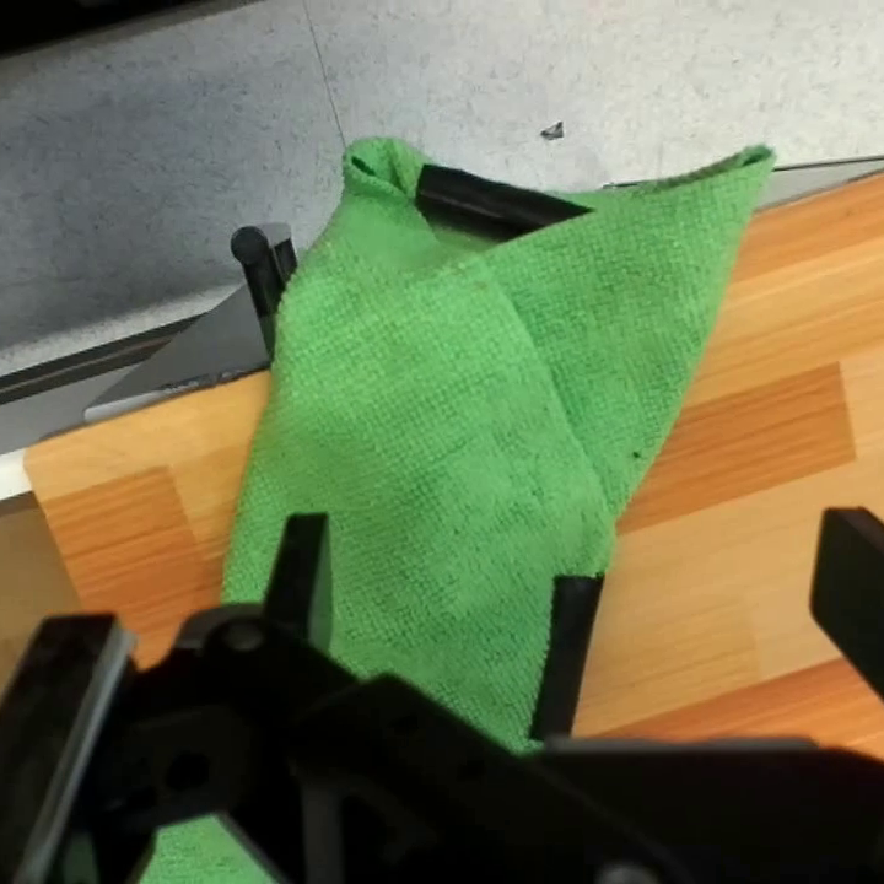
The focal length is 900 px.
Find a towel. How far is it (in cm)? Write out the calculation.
Position in the image: (483, 366)
Edges: (285, 294), (653, 455)
Span in the image = sqrt((653 - 285)**2 + (455 - 294)**2) = 402 px
Actual span ~ 10.6 cm
Depth = focal length * actual span / span in the image = 900 * 10.6 / 402 = 23.7 cm
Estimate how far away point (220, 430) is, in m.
0.246
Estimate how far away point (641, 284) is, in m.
0.232
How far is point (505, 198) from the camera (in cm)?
24.4
